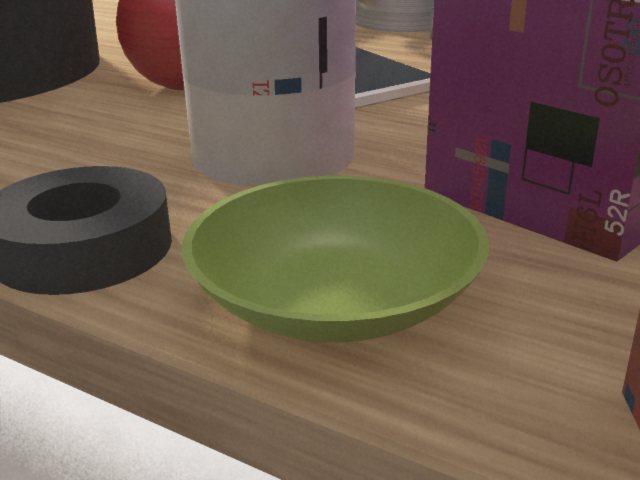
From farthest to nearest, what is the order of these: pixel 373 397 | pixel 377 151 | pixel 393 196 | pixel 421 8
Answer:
pixel 421 8, pixel 377 151, pixel 393 196, pixel 373 397

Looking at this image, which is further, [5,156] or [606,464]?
[5,156]

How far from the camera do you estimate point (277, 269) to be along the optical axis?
0.255 m

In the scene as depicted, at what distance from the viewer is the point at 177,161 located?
352mm

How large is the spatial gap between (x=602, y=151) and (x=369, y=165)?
0.116m

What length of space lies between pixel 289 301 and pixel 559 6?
12.8cm

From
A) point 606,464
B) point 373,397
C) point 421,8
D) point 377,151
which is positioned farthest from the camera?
point 421,8

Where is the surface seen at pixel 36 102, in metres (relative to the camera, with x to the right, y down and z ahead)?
(-0.161, -0.078, 0.434)

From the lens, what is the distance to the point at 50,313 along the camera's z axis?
24.3 cm

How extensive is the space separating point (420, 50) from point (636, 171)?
0.296 m

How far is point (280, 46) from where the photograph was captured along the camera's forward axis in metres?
0.297

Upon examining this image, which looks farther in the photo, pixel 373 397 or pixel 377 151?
pixel 377 151

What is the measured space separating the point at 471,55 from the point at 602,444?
148 mm

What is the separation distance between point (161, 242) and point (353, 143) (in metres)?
0.114

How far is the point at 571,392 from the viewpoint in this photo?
0.666 ft

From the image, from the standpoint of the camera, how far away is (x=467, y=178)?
297 millimetres

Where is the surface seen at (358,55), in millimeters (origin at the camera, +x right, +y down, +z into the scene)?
(24, -116, 480)

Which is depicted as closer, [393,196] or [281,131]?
[393,196]

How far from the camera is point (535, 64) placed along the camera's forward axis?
25.9cm

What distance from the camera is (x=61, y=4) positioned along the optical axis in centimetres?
44.5

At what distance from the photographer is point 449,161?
0.986 feet

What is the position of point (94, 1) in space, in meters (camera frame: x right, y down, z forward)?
(-0.205, -0.217, 0.697)

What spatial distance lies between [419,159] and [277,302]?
138 millimetres
